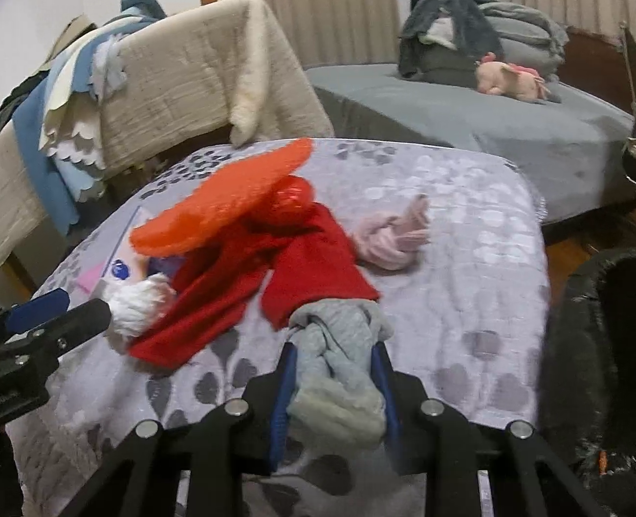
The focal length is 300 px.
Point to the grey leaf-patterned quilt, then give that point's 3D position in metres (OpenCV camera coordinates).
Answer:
(470, 262), at (0.113, 0.002, 0.203)

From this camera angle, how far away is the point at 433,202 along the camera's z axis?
0.888ft

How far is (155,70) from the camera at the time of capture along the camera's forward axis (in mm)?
419

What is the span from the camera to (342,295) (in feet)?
0.604

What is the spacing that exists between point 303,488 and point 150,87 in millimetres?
629

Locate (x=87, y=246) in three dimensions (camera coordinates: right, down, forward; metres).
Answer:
(-0.337, -0.024, 0.343)

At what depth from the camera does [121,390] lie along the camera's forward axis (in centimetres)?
16.7

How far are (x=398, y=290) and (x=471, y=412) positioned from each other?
0.317 ft

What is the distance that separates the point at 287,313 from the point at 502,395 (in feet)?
0.442

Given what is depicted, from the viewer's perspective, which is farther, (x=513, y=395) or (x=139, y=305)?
(x=139, y=305)

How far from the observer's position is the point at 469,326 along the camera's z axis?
0.163 m

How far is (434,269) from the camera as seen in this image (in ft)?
0.677

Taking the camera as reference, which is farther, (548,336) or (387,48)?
(387,48)

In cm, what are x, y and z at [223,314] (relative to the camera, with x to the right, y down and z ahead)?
(-6.5, 3.7, 19.5)

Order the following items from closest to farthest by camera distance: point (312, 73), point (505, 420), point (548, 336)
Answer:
point (505, 420)
point (548, 336)
point (312, 73)

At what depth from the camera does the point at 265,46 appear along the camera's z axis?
42.9 centimetres

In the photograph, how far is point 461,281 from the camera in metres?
0.192

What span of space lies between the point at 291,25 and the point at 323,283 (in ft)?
8.297
